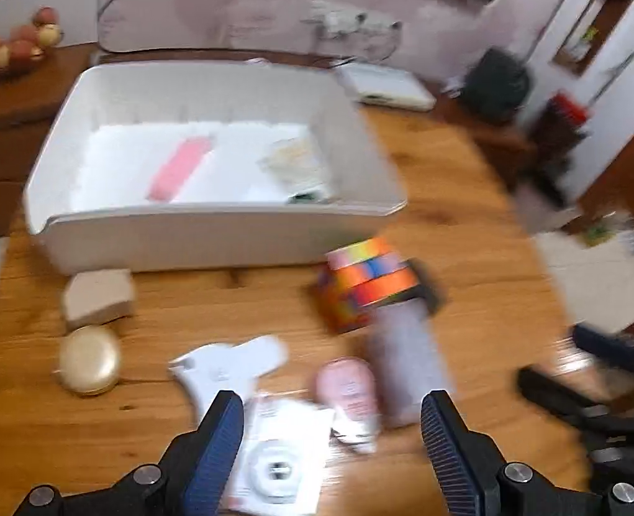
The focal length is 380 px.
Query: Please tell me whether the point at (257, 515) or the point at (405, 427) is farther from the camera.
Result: The point at (405, 427), it's more distant.
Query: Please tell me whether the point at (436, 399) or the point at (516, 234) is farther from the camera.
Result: The point at (516, 234), it's more distant.
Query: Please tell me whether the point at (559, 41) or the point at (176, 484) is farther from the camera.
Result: The point at (559, 41), it's more distant.
